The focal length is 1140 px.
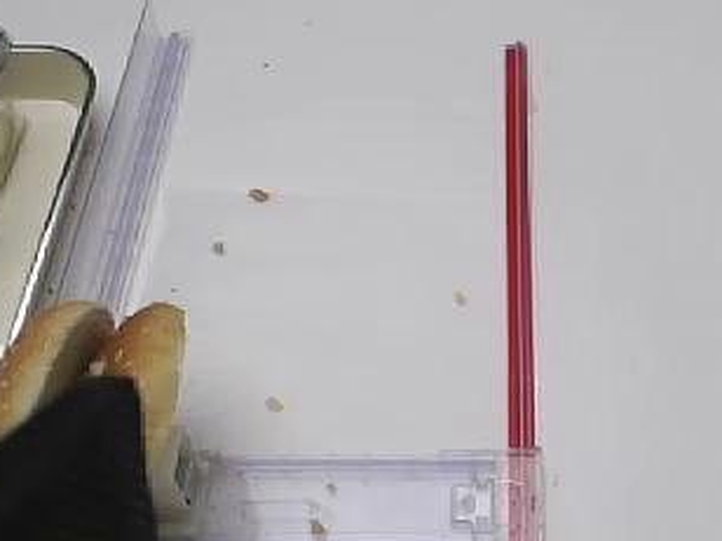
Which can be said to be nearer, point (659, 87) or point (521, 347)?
point (521, 347)

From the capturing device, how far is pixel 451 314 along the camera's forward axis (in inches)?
17.93

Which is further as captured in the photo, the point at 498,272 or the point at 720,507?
the point at 498,272

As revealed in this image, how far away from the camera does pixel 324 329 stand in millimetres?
457

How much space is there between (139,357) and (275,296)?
4.52 inches

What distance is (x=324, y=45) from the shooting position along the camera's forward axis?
551 millimetres

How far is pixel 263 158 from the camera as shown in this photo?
1.678 ft

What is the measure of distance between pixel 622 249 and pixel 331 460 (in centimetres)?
14.6

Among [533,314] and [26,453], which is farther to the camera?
[533,314]

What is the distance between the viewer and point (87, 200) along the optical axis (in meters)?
0.504

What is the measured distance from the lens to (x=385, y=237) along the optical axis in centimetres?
48.0

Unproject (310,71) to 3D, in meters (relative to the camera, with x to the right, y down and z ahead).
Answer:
(-0.024, -0.094, 0.542)

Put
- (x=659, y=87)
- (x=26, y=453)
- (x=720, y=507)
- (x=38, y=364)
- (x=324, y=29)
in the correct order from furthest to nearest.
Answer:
1. (x=324, y=29)
2. (x=659, y=87)
3. (x=720, y=507)
4. (x=38, y=364)
5. (x=26, y=453)

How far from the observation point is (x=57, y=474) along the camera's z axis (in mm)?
103

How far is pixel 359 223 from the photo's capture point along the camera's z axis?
48.6cm

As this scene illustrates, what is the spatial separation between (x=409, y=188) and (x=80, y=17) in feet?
0.650

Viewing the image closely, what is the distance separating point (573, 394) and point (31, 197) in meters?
0.244

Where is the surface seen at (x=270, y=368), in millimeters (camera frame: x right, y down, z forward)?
(-34, 37, 449)

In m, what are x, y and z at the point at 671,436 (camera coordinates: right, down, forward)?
(0.113, 0.061, 0.417)

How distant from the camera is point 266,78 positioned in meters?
0.541

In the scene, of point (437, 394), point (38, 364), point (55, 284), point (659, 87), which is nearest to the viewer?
point (38, 364)

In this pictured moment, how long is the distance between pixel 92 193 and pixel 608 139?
8.88 inches

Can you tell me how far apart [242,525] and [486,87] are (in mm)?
227
